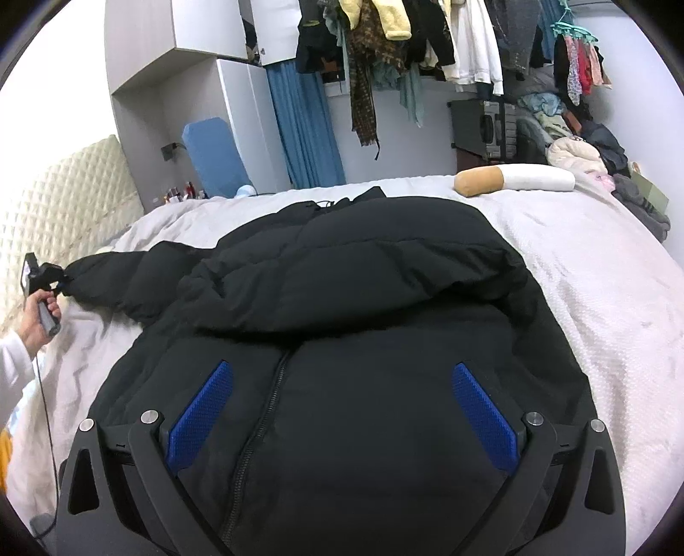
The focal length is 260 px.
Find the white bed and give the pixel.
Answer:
(599, 273)

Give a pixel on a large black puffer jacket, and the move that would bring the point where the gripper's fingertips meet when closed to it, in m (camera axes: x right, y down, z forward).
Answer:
(364,324), offset (0.022, 0.000, 0.109)

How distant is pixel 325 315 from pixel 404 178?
0.622 metres

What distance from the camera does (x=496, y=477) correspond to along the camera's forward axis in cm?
10.9

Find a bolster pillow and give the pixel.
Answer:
(513, 180)

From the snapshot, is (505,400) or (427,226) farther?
(427,226)

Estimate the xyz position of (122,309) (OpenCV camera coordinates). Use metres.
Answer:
(-0.374, 0.043, 0.336)

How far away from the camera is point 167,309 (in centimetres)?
33.9

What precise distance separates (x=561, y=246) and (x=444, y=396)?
0.379 m

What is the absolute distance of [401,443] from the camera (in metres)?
0.144

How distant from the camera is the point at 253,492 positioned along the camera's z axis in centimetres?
12.0

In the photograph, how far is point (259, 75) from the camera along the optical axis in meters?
1.247

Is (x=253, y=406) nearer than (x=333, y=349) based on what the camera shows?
Yes

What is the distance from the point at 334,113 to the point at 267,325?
1.948 m

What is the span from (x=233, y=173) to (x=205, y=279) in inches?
37.61

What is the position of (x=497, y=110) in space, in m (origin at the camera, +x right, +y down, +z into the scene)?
(0.936, -1.033, 1.074)

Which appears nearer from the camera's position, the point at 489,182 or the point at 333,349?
the point at 333,349

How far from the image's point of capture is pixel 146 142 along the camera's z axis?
0.898 metres

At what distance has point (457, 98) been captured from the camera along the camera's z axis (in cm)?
147.2

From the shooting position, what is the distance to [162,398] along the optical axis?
0.638ft
